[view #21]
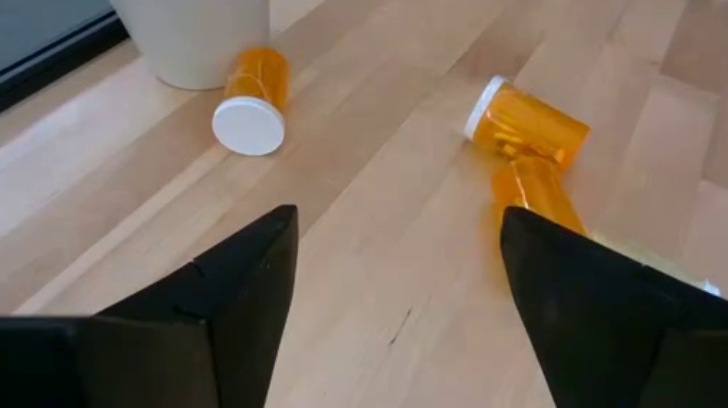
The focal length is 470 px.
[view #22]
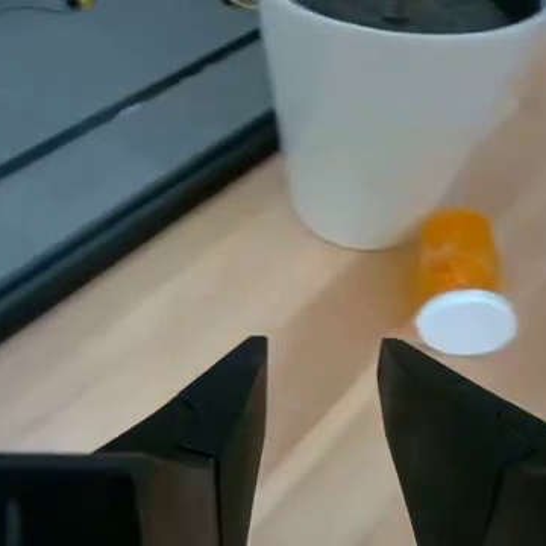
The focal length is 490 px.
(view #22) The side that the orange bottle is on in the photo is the right.
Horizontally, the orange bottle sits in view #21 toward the left.
